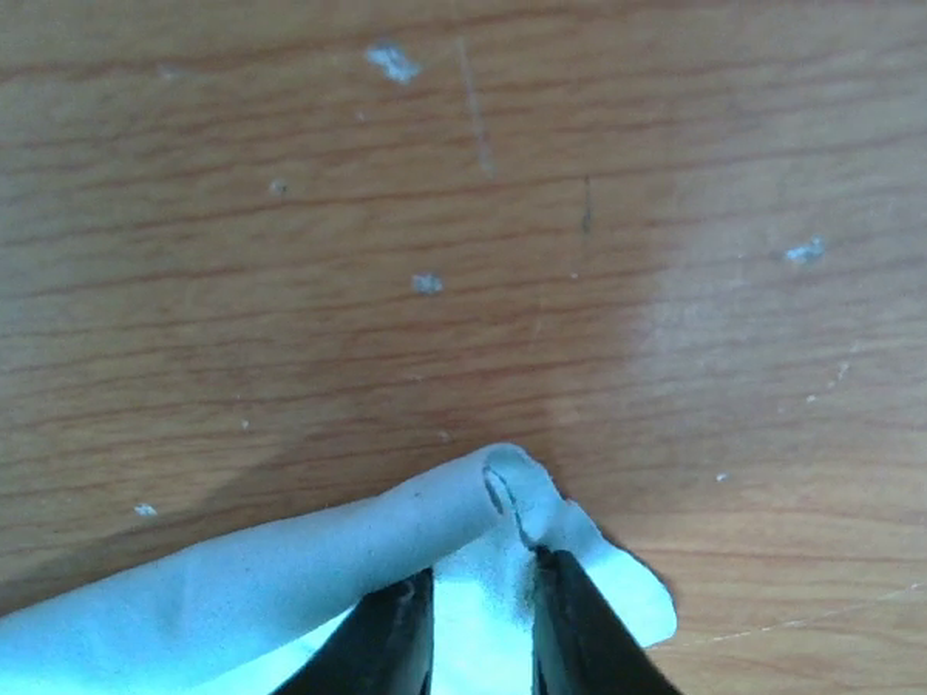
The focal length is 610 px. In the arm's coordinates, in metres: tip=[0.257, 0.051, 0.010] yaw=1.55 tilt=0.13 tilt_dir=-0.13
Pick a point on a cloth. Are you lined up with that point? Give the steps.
Cloth: at (161, 652)
Where the gripper would land: (487, 567)
Error right in the image ≈ -0.057 m
Error up in the image ≈ -0.017 m
Image right, in the arm's axes = (cos(yaw), sin(yaw)) = (cos(1.55), sin(1.55)) = (0.021, 1.000)
Image up, in the arm's axes = (-sin(yaw), cos(yaw)) = (-1.000, 0.021)
Move = error right × image right + error up × image up = -0.057 × (0.021, 1.000) + (-0.017) × (-1.000, 0.021) = (0.016, -0.057) m
Goal = tip + move = (0.257, 0.051) + (0.016, -0.057) = (0.273, -0.006) m
Length of the move = √(0.016² + (-0.057)²) = 0.059 m
Lined up (within 0.02 m)? 0.059 ≥ 0.02, so no
